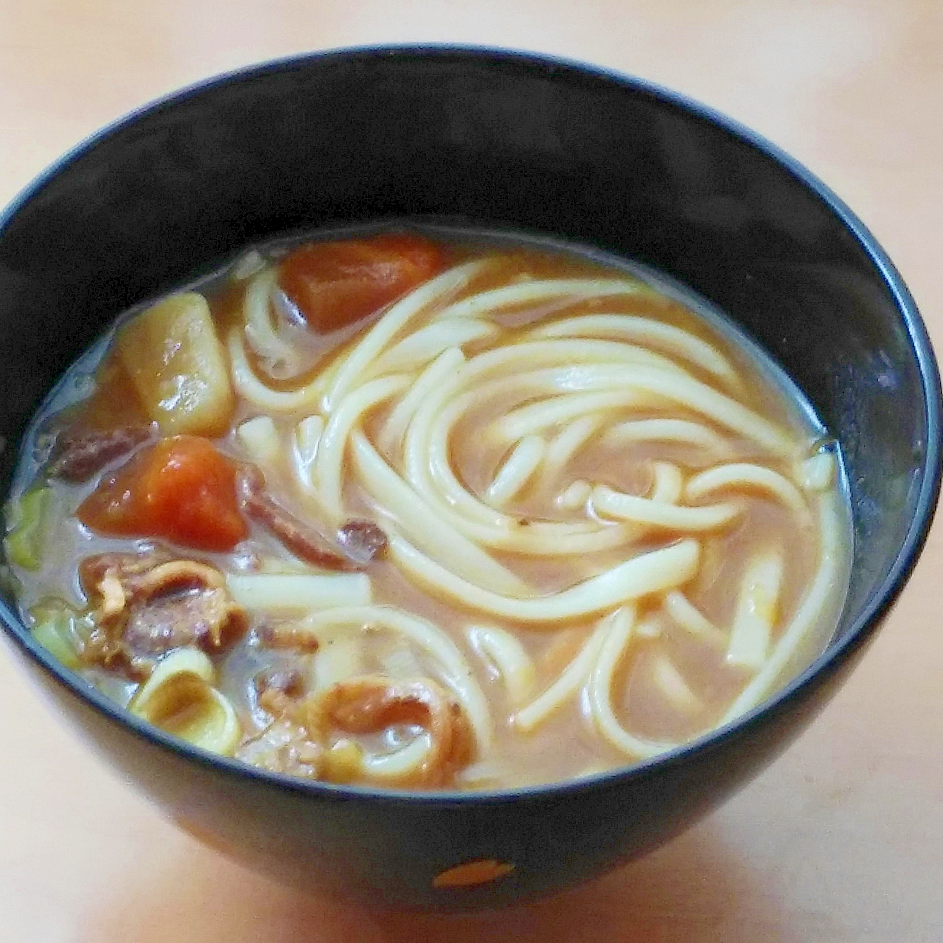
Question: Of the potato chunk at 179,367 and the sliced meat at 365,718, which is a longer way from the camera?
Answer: I think the potato chunk.

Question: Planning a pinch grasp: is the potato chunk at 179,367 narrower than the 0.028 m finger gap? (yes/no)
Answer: Yes.

